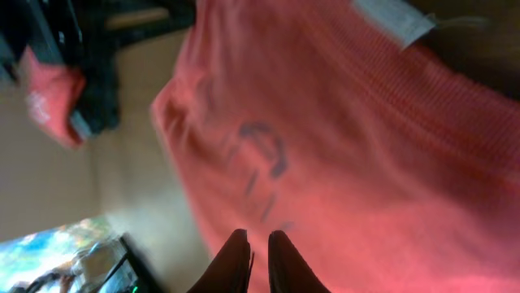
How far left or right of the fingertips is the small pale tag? 6.3 cm to the right.
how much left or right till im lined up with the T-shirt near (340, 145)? 4.5 cm to the right.
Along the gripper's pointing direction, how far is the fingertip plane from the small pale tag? 5.5 cm.
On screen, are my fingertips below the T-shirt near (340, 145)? Yes.
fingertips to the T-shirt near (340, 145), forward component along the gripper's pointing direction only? 6.1 cm.
